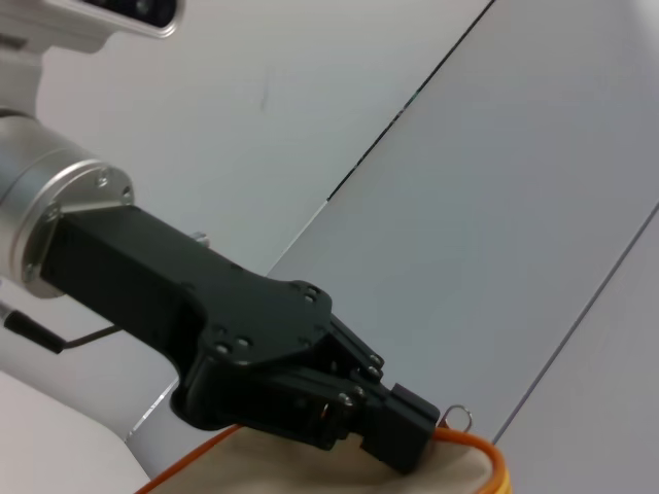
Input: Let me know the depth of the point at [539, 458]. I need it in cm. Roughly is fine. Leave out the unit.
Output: 53
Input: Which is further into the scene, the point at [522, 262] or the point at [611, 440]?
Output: point at [522, 262]
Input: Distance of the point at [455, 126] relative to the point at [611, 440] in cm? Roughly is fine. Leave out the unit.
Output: 41
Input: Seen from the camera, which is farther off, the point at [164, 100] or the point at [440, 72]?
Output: point at [440, 72]
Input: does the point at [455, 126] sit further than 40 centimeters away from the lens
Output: yes
